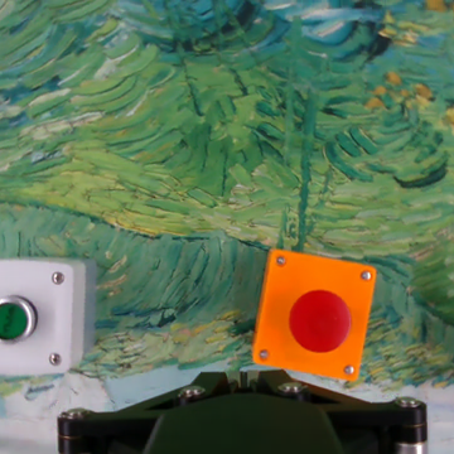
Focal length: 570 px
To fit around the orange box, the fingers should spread 73mm.
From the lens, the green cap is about 360mm away.
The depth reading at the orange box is 362mm.
